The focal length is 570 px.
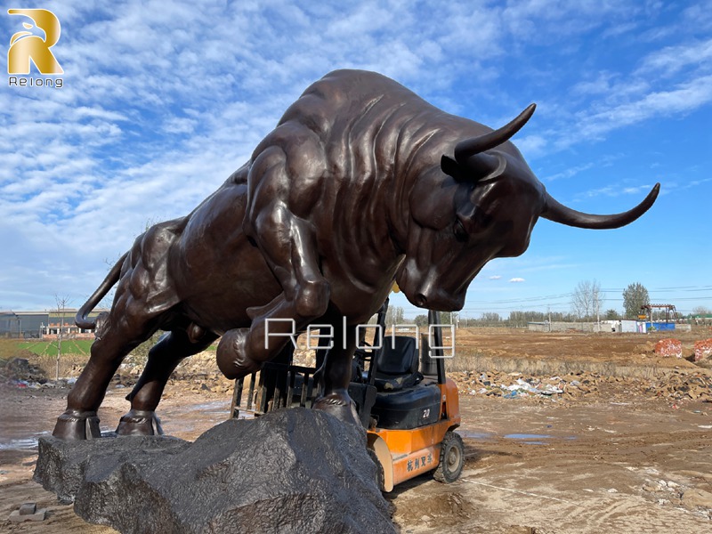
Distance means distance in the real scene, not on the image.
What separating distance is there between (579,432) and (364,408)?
6305 mm

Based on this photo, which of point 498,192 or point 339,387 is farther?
point 339,387

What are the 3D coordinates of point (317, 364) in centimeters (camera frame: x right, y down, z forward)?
(-21, 52, 303)

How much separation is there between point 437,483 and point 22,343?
10915 millimetres

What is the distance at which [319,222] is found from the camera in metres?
2.08

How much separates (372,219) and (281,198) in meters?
0.34

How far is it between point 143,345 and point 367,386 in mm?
11504

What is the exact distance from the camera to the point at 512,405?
44.1 ft

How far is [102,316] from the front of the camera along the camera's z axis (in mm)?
2992

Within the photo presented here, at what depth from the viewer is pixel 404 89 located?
7.69ft

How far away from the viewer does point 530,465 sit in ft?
25.4

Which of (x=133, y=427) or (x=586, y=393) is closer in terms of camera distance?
(x=133, y=427)

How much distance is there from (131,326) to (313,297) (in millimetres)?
1203

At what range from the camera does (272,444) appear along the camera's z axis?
6.24ft

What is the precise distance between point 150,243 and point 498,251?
67.0 inches

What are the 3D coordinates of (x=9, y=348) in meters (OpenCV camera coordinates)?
(-7.09, 1.67, 11.65)

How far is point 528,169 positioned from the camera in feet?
6.32

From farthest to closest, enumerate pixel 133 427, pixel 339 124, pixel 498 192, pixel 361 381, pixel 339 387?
pixel 361 381, pixel 133 427, pixel 339 387, pixel 339 124, pixel 498 192

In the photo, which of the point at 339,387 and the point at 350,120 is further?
the point at 339,387

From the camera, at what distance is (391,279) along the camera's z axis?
2289 mm

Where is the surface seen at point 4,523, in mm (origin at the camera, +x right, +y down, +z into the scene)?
(-2607, 1906, 4227)

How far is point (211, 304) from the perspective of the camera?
98.0 inches

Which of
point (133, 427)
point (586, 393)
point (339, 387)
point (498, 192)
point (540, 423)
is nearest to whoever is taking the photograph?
point (498, 192)
